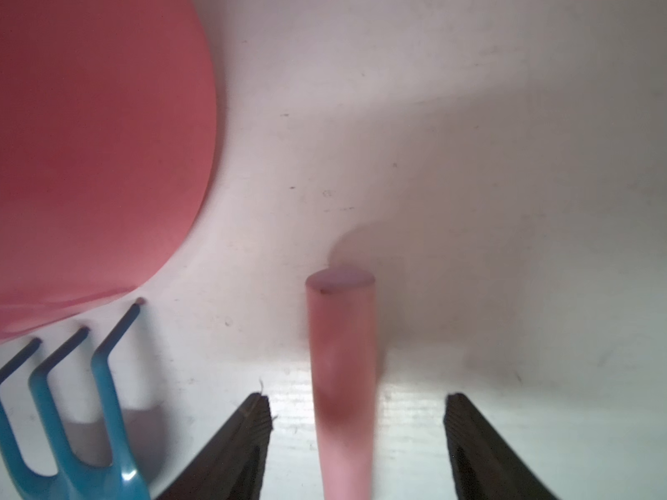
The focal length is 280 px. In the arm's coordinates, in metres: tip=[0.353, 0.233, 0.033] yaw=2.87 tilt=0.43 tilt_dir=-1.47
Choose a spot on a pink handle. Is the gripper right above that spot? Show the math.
Pink handle: pixel (341, 346)
Going straight down, the gripper lands at: (360, 405)
Gap right in the picture ≈ -0.006 m
Gap up in the picture ≈ 0.020 m
Picture right, in the arm's axes = (cos(yaw), sin(yaw)) = (cos(2.87), sin(2.87)) = (-0.963, 0.268)
Picture up, in the arm's axes = (-sin(yaw), cos(yaw)) = (-0.268, -0.963)
Move = gap right * picture right + gap up * picture up = -0.006 * (-0.963, 0.268) + 0.020 * (-0.268, -0.963) = (0.000, -0.021) m
Target = tip + move = (0.353, 0.233) + (0.000, -0.021) = (0.353, 0.212) m
Length of the move = sqrt(0.000^2 + (-0.021)^2) = 0.021 m
Lined up (within 0.02 m)? 0.021 >= 0.02, so no
